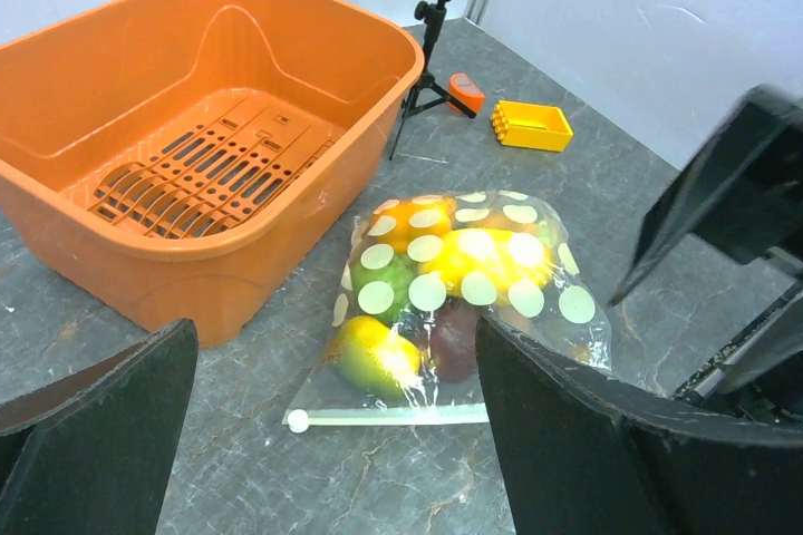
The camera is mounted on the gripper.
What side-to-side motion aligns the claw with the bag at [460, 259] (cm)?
right by 9.7 cm
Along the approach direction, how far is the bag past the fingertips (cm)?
about 16.6 cm
